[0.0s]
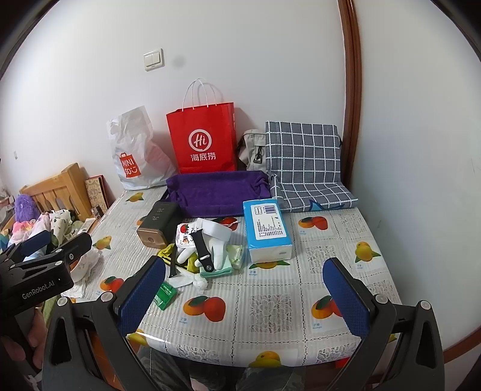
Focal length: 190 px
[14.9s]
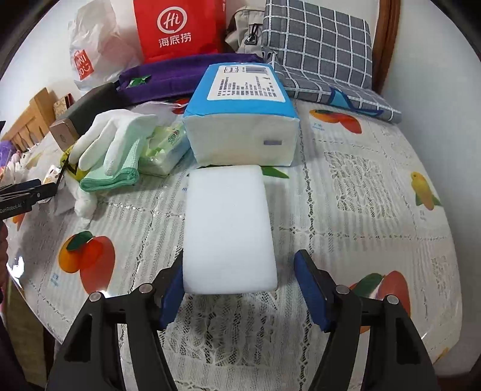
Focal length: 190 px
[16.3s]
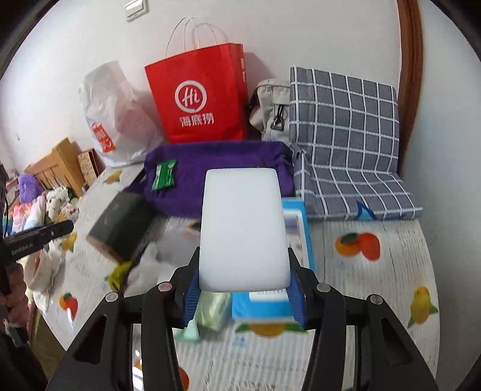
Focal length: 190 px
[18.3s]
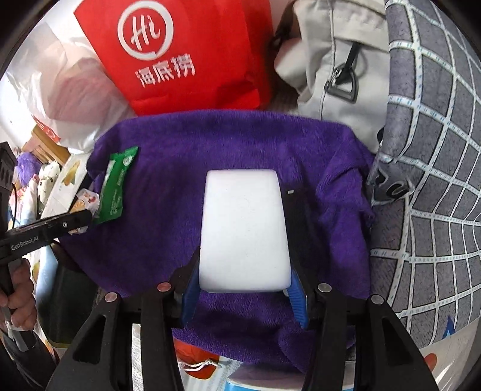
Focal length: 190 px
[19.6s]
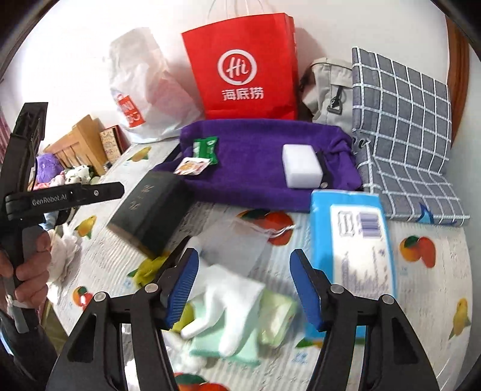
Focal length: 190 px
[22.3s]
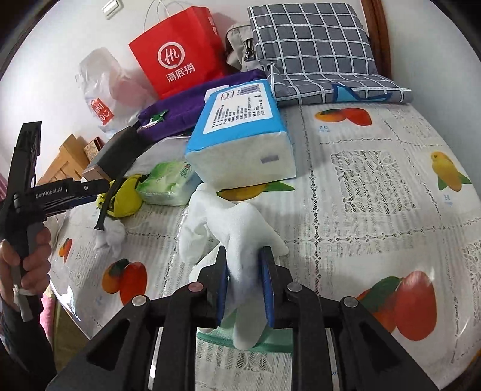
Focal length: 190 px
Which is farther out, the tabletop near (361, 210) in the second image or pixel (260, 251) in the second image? The tabletop near (361, 210) in the second image.
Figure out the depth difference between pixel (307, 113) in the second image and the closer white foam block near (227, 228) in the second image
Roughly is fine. 12 cm farther.
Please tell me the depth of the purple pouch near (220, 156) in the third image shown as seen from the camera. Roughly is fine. The depth is 44 cm.
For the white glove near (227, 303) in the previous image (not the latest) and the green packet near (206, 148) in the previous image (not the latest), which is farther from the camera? Probably the green packet.
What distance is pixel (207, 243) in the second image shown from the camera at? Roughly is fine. 10 cm from the camera.
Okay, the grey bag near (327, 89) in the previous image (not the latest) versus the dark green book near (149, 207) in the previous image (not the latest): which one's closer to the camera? The dark green book.
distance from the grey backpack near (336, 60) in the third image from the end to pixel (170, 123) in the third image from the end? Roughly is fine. Roughly 20 cm.
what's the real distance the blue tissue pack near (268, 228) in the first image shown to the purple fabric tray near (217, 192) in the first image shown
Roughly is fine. It comes to 28 cm.
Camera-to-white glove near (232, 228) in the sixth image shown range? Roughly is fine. Somewhere near 10 cm.
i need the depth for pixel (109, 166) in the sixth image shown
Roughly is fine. The camera is 25 cm from pixel (109, 166) in the sixth image shown.
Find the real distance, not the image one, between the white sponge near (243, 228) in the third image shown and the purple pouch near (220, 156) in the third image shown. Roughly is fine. About 36 cm, straight-line.
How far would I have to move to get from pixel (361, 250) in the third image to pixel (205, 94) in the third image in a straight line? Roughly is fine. Around 44 cm, point to point.
